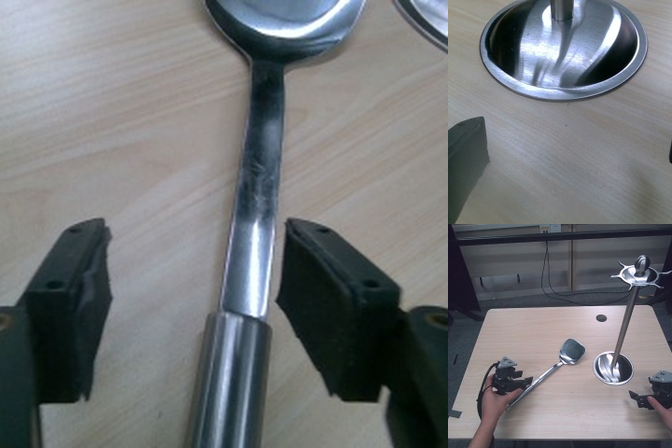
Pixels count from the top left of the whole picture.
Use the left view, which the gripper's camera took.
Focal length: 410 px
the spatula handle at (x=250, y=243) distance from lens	16.1cm.
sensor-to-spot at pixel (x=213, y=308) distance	15.0cm.
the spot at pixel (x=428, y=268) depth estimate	18.6cm.
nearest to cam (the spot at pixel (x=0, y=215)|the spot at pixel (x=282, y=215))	The spot at pixel (x=0, y=215).
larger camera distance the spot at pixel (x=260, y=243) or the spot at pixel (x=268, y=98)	The spot at pixel (x=268, y=98).
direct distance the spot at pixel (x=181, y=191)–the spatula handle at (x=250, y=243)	3.7cm.
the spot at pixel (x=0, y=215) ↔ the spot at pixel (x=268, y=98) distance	13.5cm.
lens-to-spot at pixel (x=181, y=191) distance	17.2cm.
